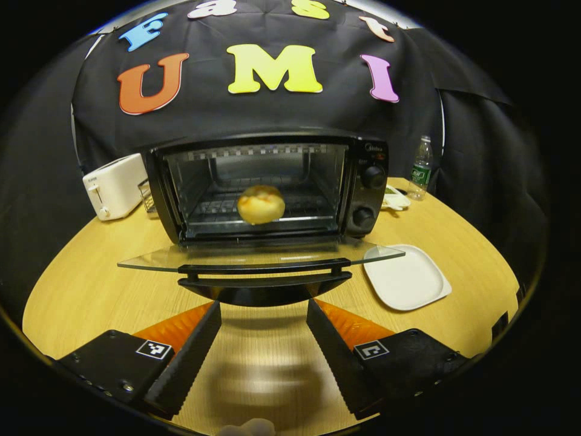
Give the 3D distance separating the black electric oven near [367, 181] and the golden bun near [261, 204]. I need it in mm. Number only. 141
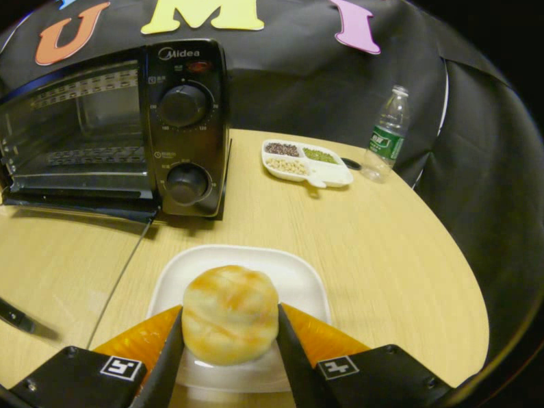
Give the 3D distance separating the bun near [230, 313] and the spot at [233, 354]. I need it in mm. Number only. 29
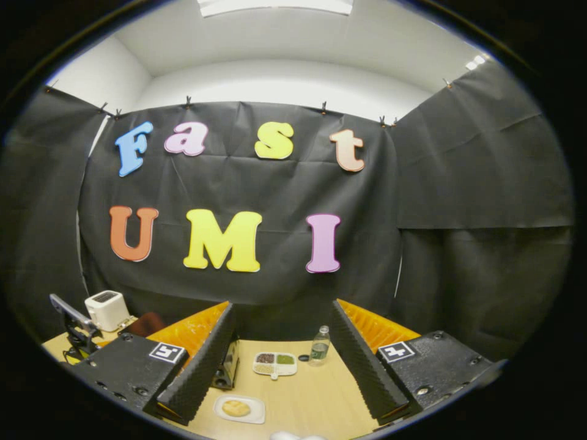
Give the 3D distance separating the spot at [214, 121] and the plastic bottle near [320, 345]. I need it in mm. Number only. 1289
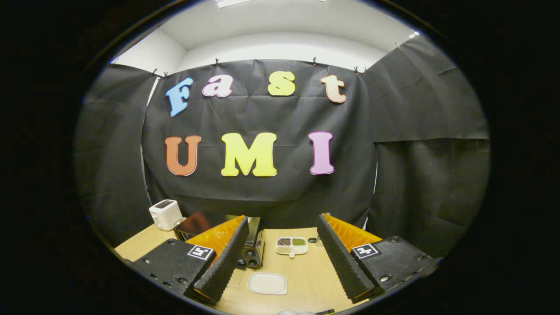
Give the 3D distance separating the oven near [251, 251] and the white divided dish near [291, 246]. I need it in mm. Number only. 274
